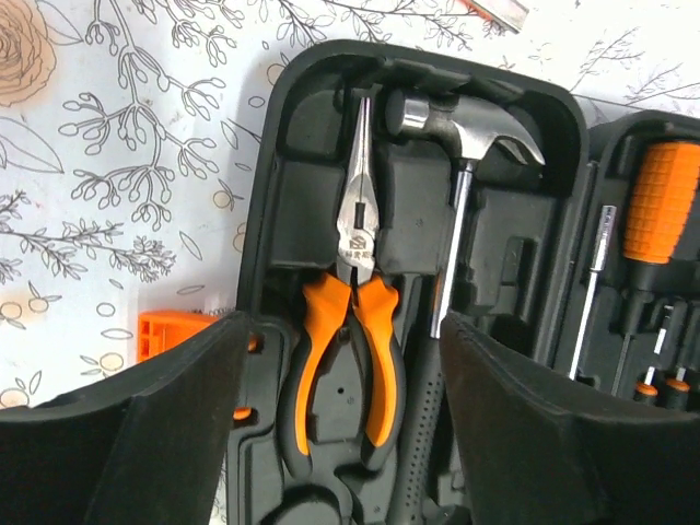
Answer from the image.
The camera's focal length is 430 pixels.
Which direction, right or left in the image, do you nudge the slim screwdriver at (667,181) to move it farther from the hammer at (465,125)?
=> right
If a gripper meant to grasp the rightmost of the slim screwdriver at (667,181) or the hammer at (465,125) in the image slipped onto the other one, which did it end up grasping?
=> the hammer
